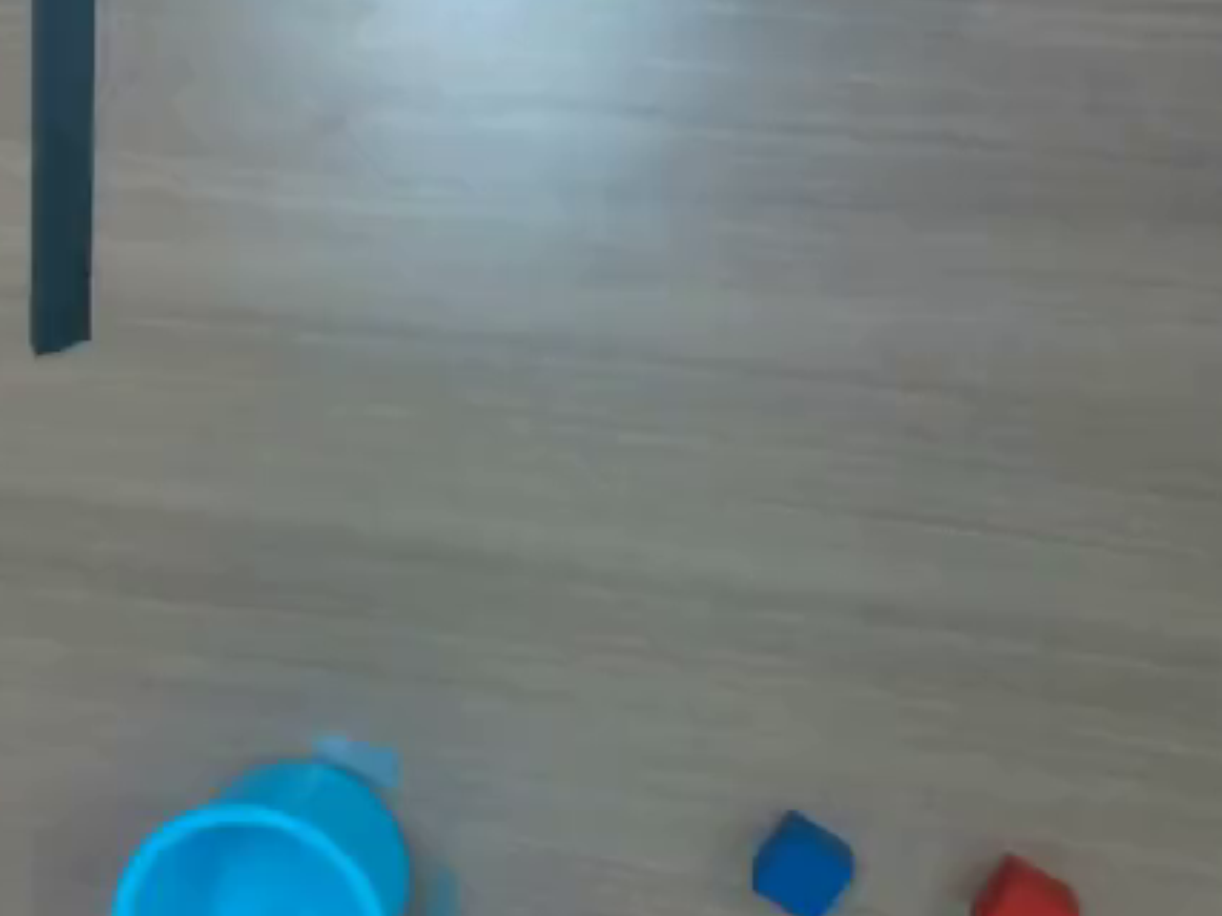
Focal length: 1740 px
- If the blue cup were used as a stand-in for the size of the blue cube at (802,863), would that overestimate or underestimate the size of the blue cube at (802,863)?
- overestimate
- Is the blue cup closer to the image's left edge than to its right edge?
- yes
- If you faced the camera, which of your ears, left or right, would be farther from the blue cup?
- left
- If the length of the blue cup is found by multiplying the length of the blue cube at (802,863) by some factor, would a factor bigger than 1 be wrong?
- no
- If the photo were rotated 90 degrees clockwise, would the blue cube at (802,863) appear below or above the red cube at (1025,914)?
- above
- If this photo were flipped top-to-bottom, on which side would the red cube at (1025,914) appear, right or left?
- right
